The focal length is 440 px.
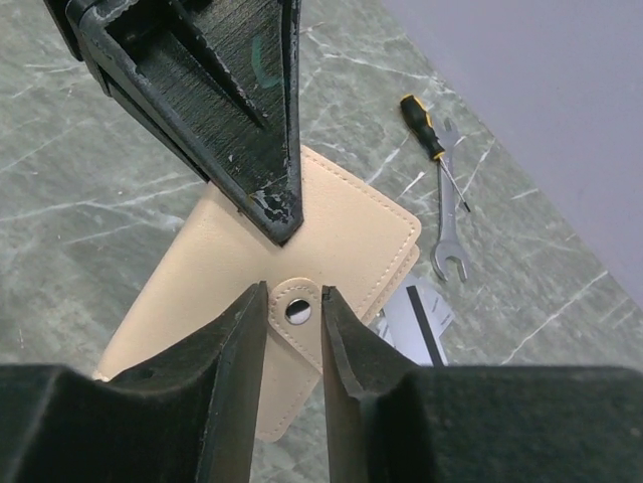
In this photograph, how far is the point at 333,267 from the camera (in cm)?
15.3

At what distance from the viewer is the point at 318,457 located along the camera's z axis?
34.6 centimetres

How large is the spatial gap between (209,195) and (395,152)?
0.401 m

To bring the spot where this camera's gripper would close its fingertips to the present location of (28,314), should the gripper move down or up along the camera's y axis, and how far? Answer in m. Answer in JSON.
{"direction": "down", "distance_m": 0.032}

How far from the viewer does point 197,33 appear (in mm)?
126

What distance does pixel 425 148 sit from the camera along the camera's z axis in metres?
0.538

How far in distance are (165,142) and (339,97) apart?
390 mm

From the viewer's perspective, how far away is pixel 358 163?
48.2 cm

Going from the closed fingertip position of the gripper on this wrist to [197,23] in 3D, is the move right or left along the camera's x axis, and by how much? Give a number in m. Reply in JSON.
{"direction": "left", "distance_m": 0.028}

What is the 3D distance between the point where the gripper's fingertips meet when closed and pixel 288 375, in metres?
0.030

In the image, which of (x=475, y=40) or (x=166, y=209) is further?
(x=475, y=40)

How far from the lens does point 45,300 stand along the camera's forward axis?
300 millimetres

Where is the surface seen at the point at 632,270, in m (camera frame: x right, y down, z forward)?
(0.422, 0.039, 0.599)

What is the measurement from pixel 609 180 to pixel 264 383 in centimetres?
57.0

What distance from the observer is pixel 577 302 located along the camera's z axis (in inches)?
22.16

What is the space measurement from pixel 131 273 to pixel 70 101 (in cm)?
16.0

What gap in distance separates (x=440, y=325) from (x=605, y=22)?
36.9 cm

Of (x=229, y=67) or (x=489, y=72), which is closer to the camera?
(x=229, y=67)

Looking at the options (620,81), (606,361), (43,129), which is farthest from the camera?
(606,361)

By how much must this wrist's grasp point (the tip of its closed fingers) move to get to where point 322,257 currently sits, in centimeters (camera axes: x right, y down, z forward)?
(1.0, -1.3, 0.3)

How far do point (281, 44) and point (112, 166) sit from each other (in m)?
0.268

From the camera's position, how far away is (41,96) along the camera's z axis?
1.151 feet

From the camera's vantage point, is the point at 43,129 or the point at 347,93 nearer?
the point at 43,129

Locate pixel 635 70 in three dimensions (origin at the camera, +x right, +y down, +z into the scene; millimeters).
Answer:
(340, -185, 477)

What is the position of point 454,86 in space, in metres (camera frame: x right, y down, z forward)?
(0.186, -0.218, 0.614)

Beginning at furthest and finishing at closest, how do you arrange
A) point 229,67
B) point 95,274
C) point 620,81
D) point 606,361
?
point 606,361 > point 620,81 > point 95,274 > point 229,67

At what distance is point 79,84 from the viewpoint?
0.370m
